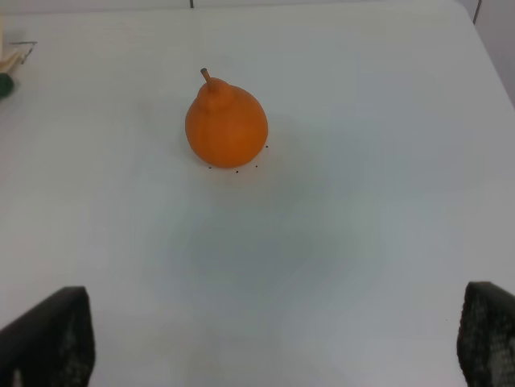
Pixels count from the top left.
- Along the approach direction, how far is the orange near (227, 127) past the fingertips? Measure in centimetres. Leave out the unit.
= 34.3
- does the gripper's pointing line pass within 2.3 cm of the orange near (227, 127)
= no
